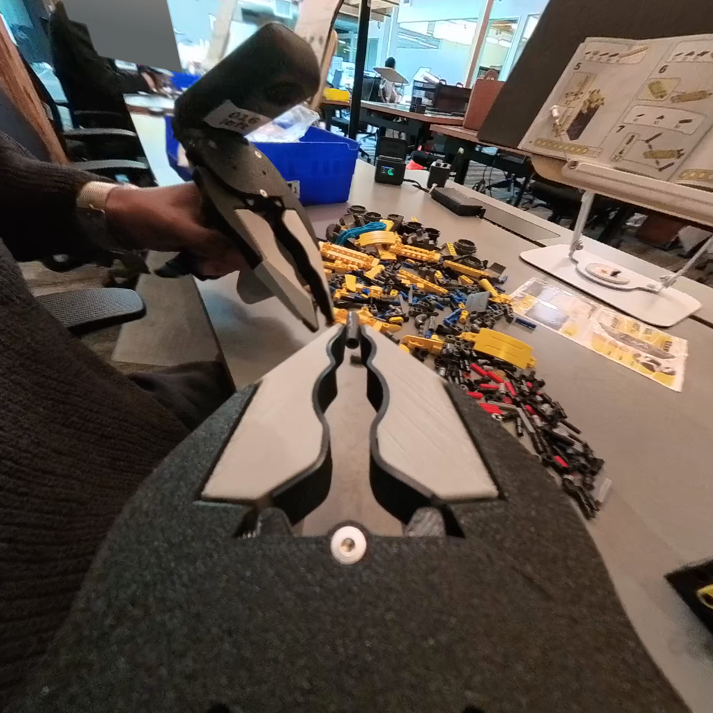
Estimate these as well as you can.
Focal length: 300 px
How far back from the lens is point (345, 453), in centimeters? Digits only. 20.5
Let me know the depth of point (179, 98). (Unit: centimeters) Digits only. 21.3
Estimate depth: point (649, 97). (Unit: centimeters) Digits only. 33.9
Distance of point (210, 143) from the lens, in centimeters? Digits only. 21.3
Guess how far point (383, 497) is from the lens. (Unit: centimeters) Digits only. 7.7
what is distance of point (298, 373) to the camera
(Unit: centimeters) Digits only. 10.0
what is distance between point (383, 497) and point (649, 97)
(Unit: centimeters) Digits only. 53.2
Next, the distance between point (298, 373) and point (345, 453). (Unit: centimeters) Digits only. 12.2
